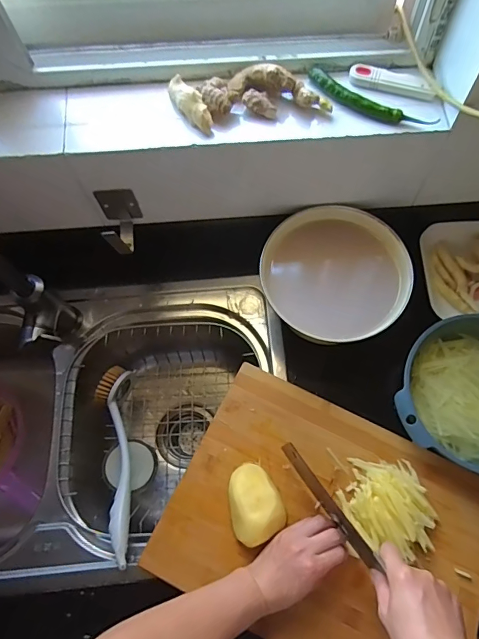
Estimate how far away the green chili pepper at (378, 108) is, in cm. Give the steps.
Edge pixels: (307, 71), (433, 124)
Actual size across the view ≈ 15.8 cm
Apparent size = √((433 - 307)² + (124 - 71)²) = 137 px
Focal length ≈ 430 px
Depth = focal length · actual size / apparent size = 430 · 15.8 / 137 = 49.6 cm
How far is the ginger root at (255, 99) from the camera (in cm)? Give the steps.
Edge pixels: (175, 109), (314, 91)
Actual size across the view ≈ 16.0 cm
Apparent size = √((314 - 175)² + (109 - 91)²) = 140 px
Depth = focal length · actual size / apparent size = 430 · 16.0 / 140 = 49.1 cm
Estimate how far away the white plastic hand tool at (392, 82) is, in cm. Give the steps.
Edge pixels: (349, 74), (433, 92)
Actual size across the view ≈ 10.1 cm
Apparent size = √((433 - 349)² + (92 - 74)²) = 86 px
Depth = focal length · actual size / apparent size = 430 · 10.1 / 86 = 50.5 cm
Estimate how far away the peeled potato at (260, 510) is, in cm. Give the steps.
Edge pixels: (252, 463), (252, 548)
Actual size across the view ≈ 10.5 cm
Apparent size = 548 - 463 = 85 px
Depth = focal length · actual size / apparent size = 430 · 10.5 / 85 = 53.1 cm
